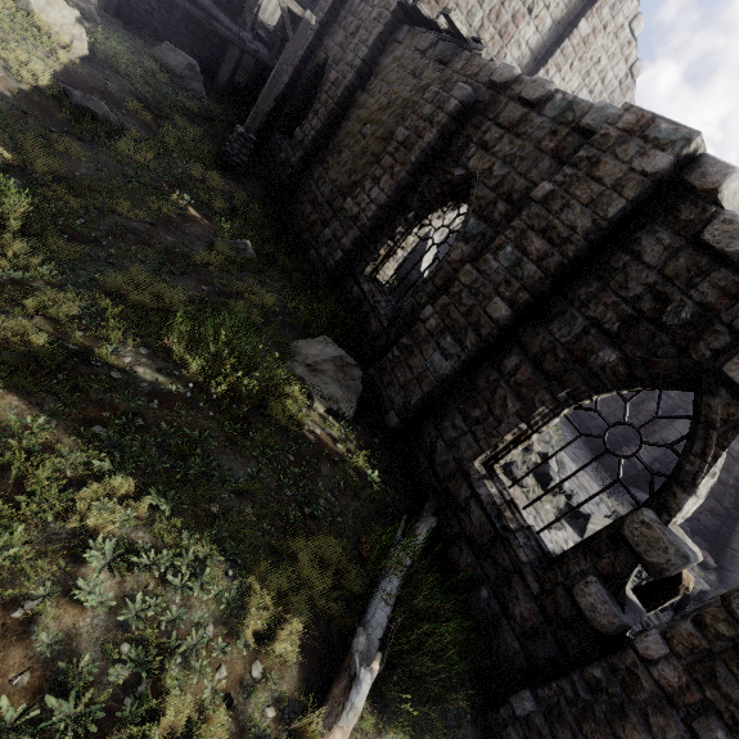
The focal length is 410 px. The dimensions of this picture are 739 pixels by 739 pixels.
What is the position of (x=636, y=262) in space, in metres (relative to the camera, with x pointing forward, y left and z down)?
(5.48, -3.56, -1.42)

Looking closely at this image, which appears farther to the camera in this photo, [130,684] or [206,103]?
[206,103]

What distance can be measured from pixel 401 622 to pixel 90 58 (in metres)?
15.1

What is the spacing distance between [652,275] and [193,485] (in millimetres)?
6107

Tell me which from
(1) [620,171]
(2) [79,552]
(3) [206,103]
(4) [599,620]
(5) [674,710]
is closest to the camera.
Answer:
(2) [79,552]

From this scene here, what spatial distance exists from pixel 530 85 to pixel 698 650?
28.2 feet

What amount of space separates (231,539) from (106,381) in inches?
93.0

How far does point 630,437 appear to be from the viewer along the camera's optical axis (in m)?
17.4

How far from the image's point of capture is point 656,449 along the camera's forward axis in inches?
639

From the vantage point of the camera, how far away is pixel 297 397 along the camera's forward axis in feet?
21.2

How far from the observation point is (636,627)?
8.69 metres

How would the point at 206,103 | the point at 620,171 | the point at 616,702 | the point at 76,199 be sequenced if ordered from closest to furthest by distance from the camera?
the point at 616,702 → the point at 620,171 → the point at 76,199 → the point at 206,103

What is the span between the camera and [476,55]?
8.85 m

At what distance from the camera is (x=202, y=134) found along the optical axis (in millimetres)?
13976

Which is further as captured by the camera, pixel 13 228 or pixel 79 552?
pixel 13 228

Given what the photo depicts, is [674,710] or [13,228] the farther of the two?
[13,228]

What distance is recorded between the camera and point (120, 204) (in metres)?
8.24

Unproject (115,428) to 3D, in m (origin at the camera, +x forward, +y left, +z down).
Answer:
(4.20, 2.61, 0.61)

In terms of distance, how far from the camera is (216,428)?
203 inches

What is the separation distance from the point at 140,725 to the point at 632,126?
825cm

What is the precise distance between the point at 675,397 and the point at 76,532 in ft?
65.2

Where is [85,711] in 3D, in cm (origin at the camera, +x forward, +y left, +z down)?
(266, 183, 221)

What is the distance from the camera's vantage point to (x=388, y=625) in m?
4.78
